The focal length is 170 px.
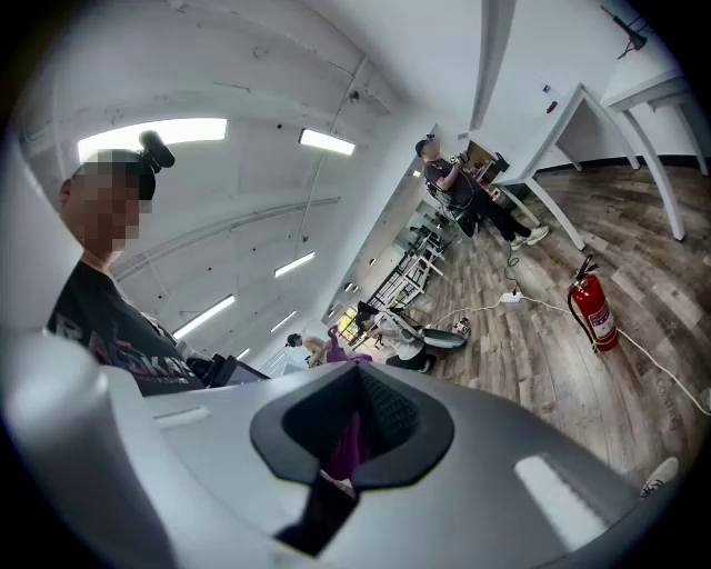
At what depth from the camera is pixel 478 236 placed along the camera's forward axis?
3180mm

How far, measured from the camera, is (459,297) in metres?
2.250

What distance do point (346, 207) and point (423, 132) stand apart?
2.656 metres

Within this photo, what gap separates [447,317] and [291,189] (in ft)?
11.473

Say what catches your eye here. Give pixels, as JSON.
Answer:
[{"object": "purple cloth", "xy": [332, 353]}, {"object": "extinguisher", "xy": [593, 311]}]

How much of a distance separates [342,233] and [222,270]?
10.772ft

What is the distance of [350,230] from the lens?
15.556 feet

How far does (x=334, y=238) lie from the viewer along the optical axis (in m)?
5.075

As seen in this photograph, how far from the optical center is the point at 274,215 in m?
2.916

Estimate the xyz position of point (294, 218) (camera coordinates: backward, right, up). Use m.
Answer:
(-3.719, -1.523, 1.496)

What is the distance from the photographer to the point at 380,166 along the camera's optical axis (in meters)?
3.486

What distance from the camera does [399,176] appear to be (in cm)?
339.4

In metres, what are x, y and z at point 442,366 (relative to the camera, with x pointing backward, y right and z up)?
(-1.487, 0.841, -0.855)

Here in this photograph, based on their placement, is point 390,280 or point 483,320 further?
point 390,280

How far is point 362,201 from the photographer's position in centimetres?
415.9

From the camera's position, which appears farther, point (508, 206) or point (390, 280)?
point (390, 280)

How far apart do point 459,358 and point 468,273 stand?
5.467 ft
